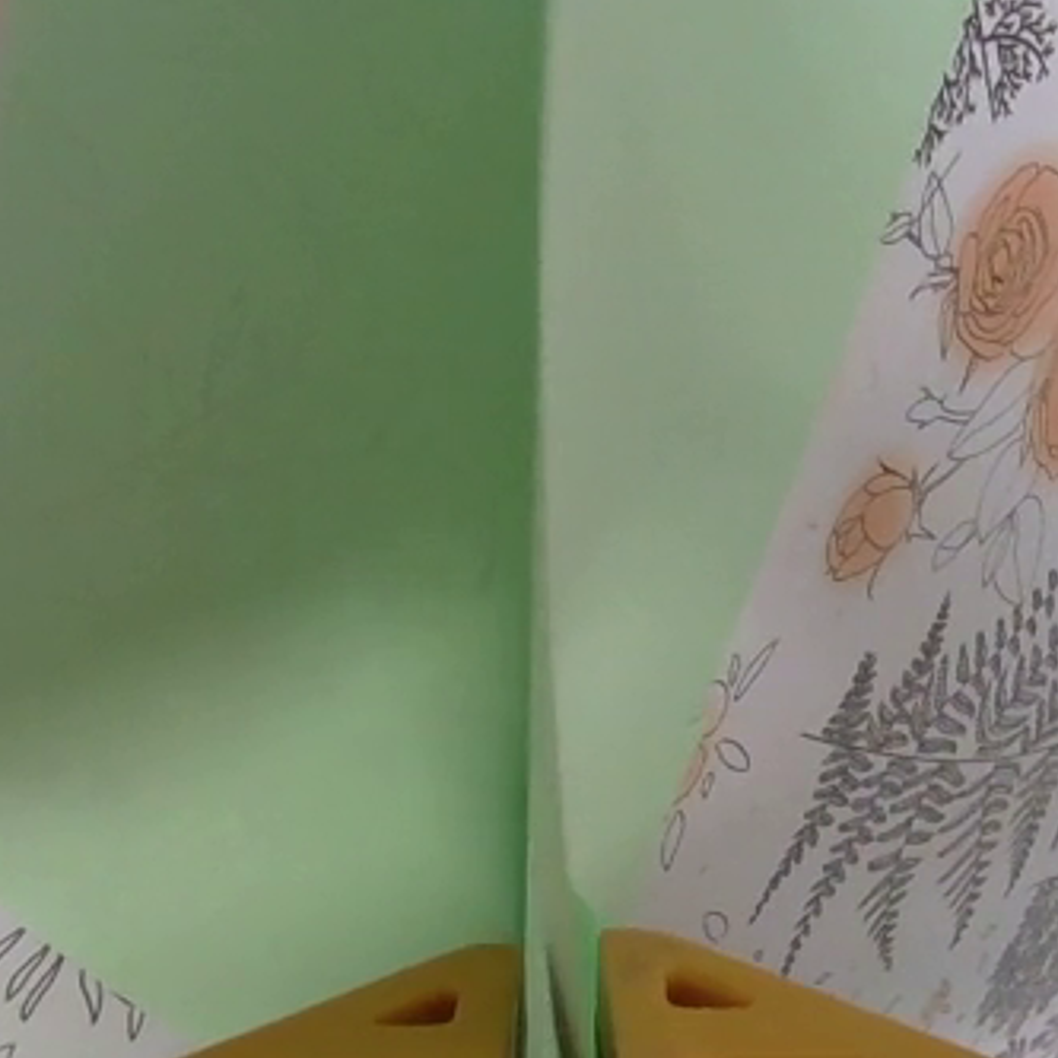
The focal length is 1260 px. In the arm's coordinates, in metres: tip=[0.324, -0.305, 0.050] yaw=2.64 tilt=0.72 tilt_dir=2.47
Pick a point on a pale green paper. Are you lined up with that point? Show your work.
Pale green paper: pixel (220, 722)
Spot straight below the gripper: (297, 746)
Error right in the image ≈ -0.006 m
Error up in the image ≈ 0.006 m
Image right, in the arm's axes = (cos(yaw), sin(yaw)) = (cos(2.64), sin(2.64)) = (-0.877, 0.481)
Image up, in the arm's axes = (-sin(yaw), cos(yaw)) = (-0.481, -0.877)
Move = error right × image right + error up × image up = -0.006 × (-0.877, 0.481) + 0.006 × (-0.481, -0.877) = (0.002, -0.008) m
New position = tip + move = (0.324, -0.305) + (0.002, -0.008) = (0.326, -0.313) m
Length of the move = √(0.002² + (-0.008)²) = 0.008 m
Lined up (within 0.02 m)? 0.008 < 0.02, so yes
